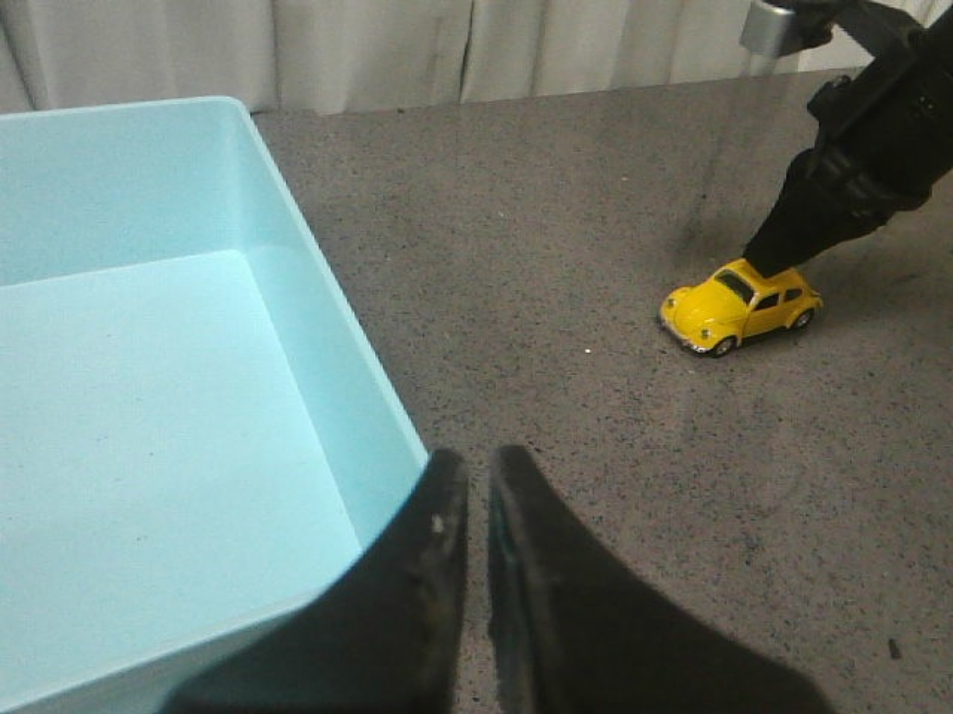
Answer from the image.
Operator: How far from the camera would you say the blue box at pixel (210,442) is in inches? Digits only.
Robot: 14.3
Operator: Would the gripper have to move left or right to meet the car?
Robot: right
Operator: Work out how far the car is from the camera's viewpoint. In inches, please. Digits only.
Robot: 17.7
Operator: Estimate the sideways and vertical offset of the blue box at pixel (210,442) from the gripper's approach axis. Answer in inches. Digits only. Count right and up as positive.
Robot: -5.0, -4.3
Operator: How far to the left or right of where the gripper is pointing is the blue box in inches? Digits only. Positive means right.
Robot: -5.0
